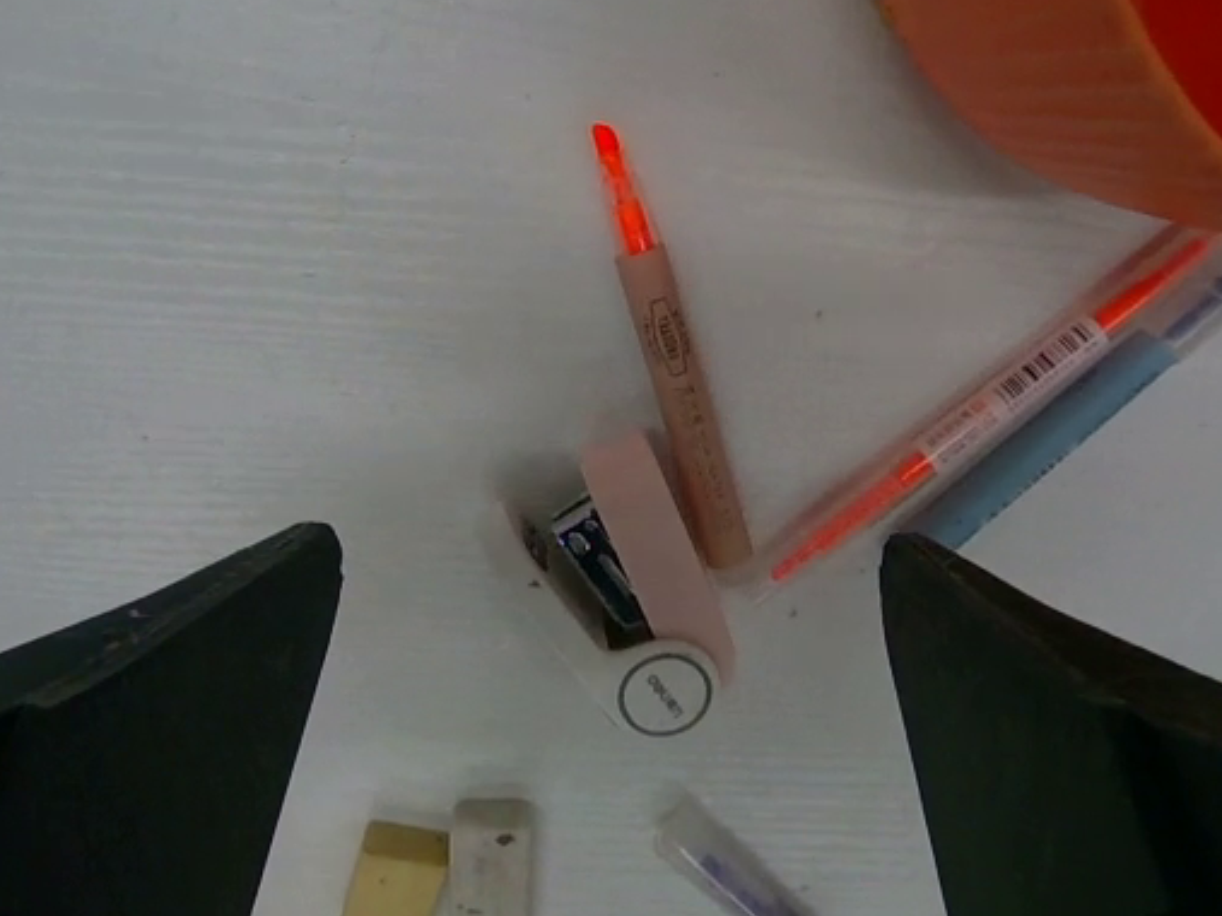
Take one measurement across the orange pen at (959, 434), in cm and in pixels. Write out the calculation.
True size ~ 12.7 cm
Edge pixels: (770, 580), (1211, 243)
Size in the image = sqrt((1211 - 770)**2 + (580 - 243)**2) = 555 px
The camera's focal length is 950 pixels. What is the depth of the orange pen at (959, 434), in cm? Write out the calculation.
Distance = focal length * true size / size in the image = 950 * 12.7 / 555 = 21.7 cm
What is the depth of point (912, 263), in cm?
20.9
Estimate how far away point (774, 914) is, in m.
0.259
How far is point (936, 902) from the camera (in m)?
0.270
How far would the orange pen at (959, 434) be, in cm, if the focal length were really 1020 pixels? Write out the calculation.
Distance = focal length * true size / size in the image = 1020 * 12.7 / 555 = 23.3 cm
